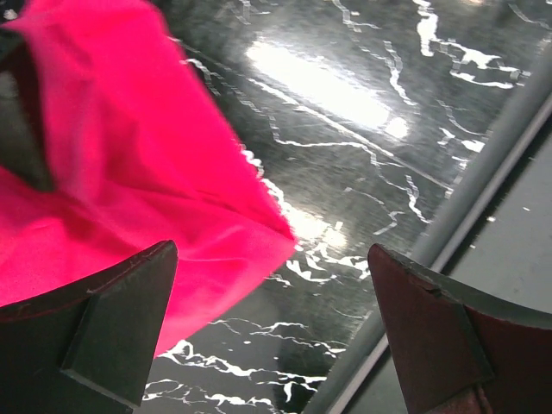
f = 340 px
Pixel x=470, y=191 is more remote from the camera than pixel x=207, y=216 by 4.6 centimetres.
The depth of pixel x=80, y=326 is 7.7 centimetres.
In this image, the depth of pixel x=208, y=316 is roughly 21.0 centimetres.
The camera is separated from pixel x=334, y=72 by 20.5 centimetres.
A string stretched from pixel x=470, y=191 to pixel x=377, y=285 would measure 15.1 centimetres.
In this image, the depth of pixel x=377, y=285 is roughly 14.3 centimetres.
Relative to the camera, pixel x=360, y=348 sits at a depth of 28.8 centimetres.
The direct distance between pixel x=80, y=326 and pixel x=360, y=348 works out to 25.9 centimetres.
